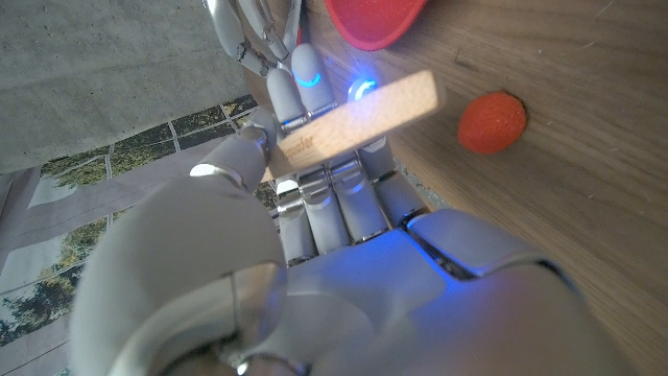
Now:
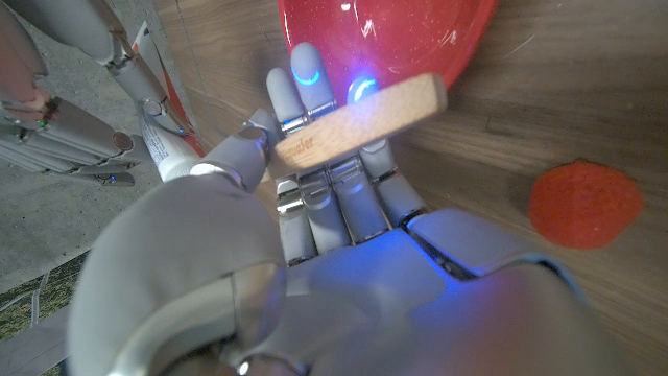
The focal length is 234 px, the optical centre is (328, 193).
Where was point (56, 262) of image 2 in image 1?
[118, 137]
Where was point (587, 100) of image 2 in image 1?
[517, 43]
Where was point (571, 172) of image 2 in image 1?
[488, 98]
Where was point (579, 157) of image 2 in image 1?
[506, 90]
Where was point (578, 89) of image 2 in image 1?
[515, 33]
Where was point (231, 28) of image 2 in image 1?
out of view
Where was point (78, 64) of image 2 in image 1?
out of view
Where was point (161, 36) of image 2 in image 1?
out of view
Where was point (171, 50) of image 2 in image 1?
out of view
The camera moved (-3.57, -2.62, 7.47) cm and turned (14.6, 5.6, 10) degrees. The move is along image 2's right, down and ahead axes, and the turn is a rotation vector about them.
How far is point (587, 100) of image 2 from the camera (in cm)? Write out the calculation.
Same point in image 1: (517, 43)
Lens distortion: small, but non-square pixels can throw off triangulation
Depth by eye: about 12.4 cm
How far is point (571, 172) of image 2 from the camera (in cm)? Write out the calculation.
Same point in image 1: (488, 98)
Lens distortion: small, but non-square pixels can throw off triangulation
Depth by eye: about 12.2 cm
